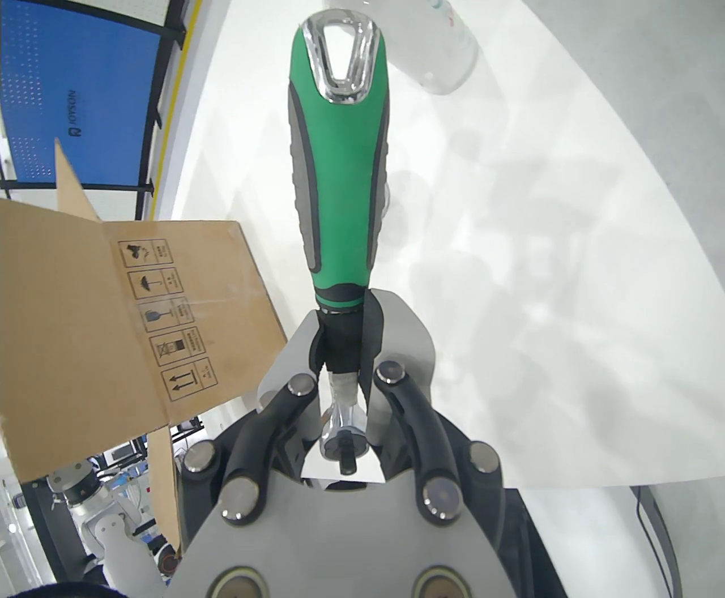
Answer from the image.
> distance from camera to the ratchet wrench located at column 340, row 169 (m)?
about 0.077 meters
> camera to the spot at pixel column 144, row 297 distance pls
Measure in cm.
about 28.8 centimeters
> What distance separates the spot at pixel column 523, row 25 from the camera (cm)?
about 13.8 centimeters
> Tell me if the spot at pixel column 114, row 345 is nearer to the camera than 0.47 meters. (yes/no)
yes
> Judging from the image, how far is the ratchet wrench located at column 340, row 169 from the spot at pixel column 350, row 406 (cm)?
about 9.7 centimeters
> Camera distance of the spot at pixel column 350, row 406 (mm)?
about 124 millimeters
